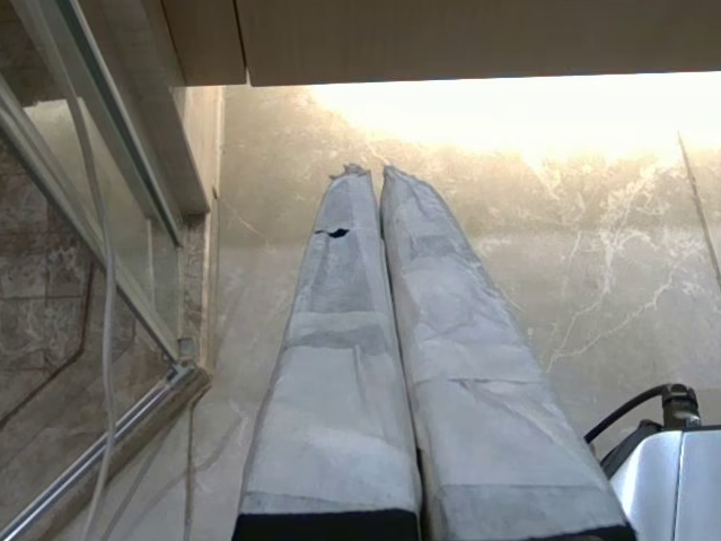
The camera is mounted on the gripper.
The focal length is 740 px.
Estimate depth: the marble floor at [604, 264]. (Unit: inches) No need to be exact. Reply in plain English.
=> The camera is separated from the marble floor at [604, 264] by 30 in.
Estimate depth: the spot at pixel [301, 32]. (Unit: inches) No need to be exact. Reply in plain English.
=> The camera is separated from the spot at pixel [301, 32] by 23 in.
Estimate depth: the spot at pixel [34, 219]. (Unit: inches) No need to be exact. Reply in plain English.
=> The camera is separated from the spot at pixel [34, 219] by 29 in.
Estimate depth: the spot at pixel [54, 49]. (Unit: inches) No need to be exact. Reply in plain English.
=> The camera is separated from the spot at pixel [54, 49] by 16 in.
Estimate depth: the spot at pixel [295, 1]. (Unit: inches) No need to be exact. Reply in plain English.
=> The camera is separated from the spot at pixel [295, 1] by 22 in.
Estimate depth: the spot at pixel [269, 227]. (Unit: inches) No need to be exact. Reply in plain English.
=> The camera is separated from the spot at pixel [269, 227] by 31 in.
